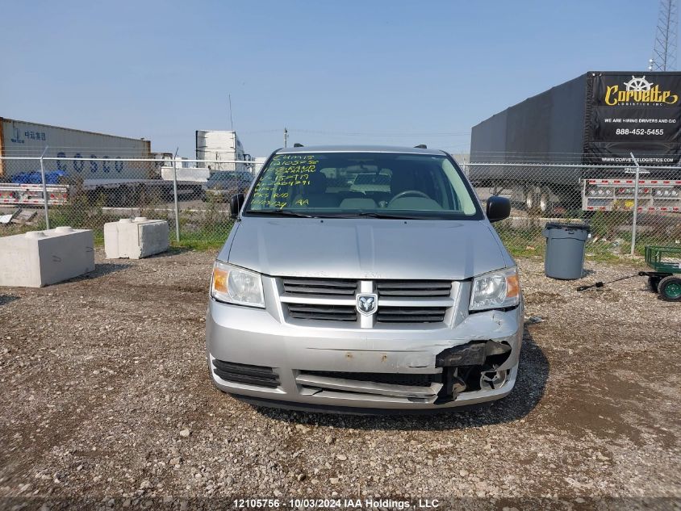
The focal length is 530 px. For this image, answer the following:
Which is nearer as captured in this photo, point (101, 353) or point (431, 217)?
point (431, 217)

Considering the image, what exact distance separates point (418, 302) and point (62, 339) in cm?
373

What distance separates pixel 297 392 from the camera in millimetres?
2898

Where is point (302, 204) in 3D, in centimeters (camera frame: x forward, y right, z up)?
(414, -30, 40)

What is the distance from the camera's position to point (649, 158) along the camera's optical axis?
1259 centimetres

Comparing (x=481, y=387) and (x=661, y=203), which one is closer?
(x=481, y=387)

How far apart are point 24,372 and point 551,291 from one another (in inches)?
253

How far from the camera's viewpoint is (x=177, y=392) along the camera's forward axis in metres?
3.82

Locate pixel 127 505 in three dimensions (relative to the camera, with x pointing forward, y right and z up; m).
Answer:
(2.54, -1.03, -1.21)

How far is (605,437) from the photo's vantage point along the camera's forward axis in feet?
10.7

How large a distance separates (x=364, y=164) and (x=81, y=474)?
119 inches

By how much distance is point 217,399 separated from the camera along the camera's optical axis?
3.72 m

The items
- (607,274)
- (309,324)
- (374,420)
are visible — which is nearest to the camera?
(309,324)

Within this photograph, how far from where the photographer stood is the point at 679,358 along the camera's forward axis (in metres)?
4.74

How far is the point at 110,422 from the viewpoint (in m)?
3.37

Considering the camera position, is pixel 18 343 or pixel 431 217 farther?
pixel 18 343

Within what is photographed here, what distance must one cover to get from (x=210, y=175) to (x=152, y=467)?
59.1 ft

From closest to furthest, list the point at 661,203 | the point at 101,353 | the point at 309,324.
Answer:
the point at 309,324, the point at 101,353, the point at 661,203

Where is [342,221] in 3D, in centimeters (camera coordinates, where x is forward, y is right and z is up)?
(370, 1, 24)

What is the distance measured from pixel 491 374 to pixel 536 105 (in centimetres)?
1534

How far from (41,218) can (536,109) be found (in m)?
14.5

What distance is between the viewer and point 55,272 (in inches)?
293

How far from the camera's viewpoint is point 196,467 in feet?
9.39
